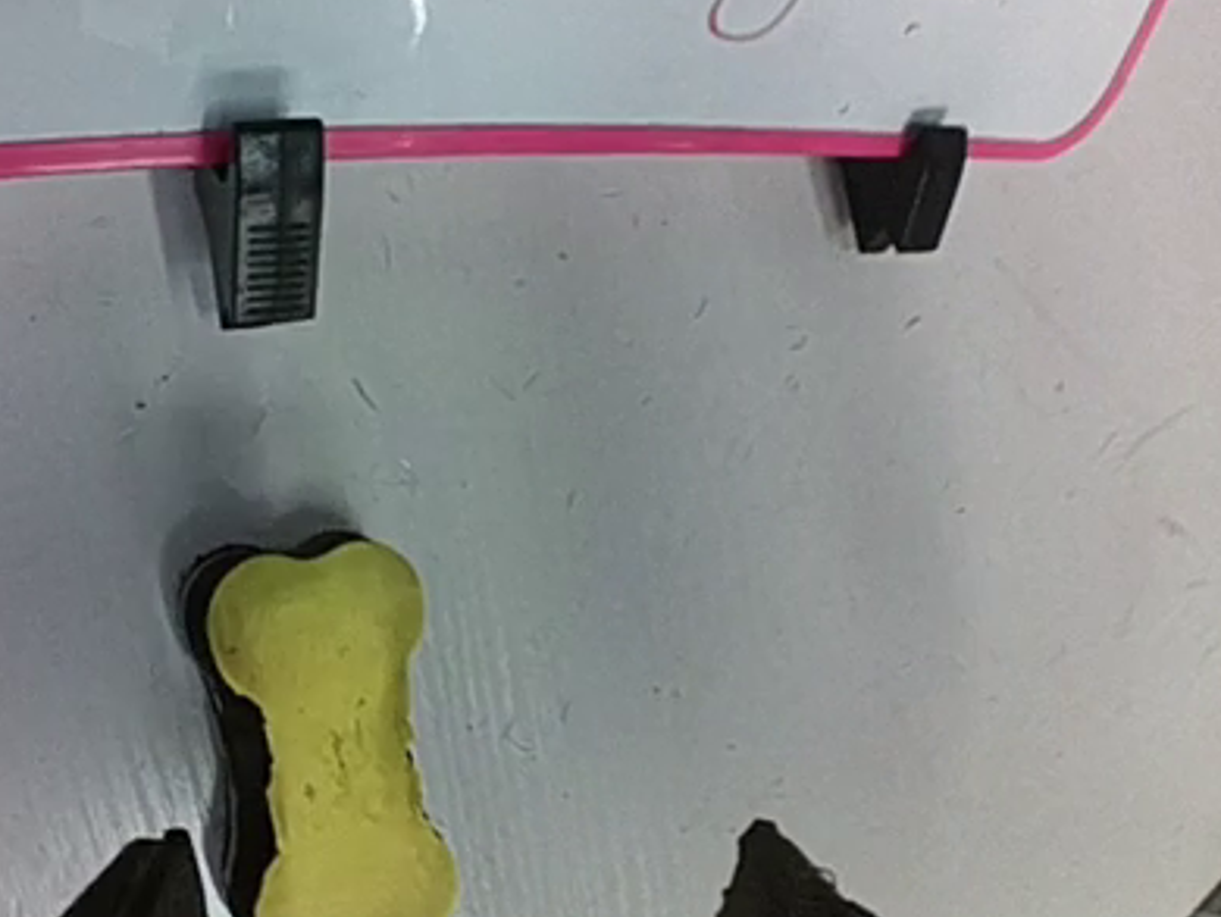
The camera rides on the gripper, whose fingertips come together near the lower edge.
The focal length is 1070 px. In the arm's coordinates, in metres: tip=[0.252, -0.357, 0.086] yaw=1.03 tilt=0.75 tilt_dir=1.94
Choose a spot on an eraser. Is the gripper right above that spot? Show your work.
Eraser: at (324, 752)
Where the gripper would land: (240, 722)
Error right in the picture: about 0.012 m
Error up in the picture: about -0.004 m
Picture right, in the arm's axes = (cos(yaw), sin(yaw)) = (cos(1.03), sin(1.03)) = (0.515, 0.857)
Picture up, in the arm's axes = (-sin(yaw), cos(yaw)) = (-0.857, 0.515)
Move = error right * picture right + error up * picture up = 0.012 * (0.515, 0.857) + (-0.004) * (-0.857, 0.515) = (0.010, 0.008) m
Goal = tip + move = (0.252, -0.357) + (0.010, 0.008) = (0.262, -0.349) m
Length of the move = sqrt(0.010^2 + 0.008^2) = 0.013 m
Lined up (within 0.02 m)? 0.013 < 0.02, so yes
